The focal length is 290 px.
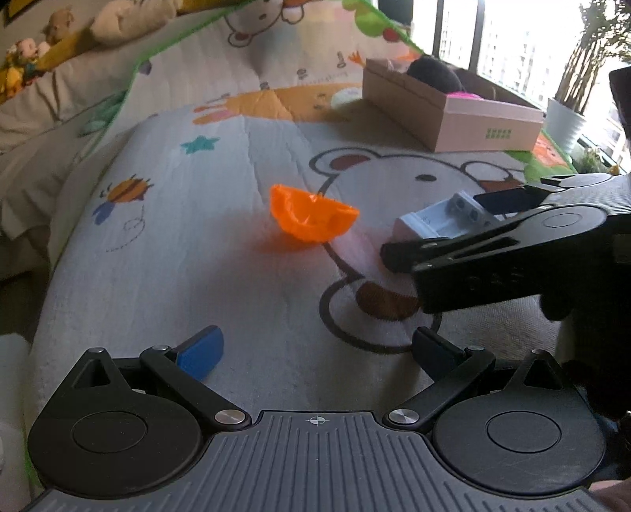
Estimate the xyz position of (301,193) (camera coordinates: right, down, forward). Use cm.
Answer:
(-1.0, -4.2, 18.5)

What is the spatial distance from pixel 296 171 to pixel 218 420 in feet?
0.783

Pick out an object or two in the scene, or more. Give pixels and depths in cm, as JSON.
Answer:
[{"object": "orange bowl-shaped toy", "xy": [311, 214], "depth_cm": 18.8}]

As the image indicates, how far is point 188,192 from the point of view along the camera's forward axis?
0.792 ft

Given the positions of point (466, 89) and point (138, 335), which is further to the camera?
point (466, 89)

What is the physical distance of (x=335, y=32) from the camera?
56.2 cm

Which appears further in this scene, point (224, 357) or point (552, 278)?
point (224, 357)

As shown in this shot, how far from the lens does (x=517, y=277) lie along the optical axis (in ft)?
0.279

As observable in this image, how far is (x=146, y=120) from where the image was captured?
0.400m

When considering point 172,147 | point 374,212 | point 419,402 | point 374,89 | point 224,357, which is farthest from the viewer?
point 374,89

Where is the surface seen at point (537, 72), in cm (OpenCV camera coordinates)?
(185.5, -158.4, 156.6)

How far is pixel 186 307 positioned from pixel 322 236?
9.9cm

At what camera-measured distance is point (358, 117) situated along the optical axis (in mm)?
358

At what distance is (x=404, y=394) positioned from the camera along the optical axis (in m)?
0.134

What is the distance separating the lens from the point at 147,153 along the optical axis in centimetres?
29.7

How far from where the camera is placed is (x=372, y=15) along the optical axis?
53.4cm

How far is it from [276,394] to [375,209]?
157 millimetres

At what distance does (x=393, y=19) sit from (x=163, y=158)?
1.282 metres
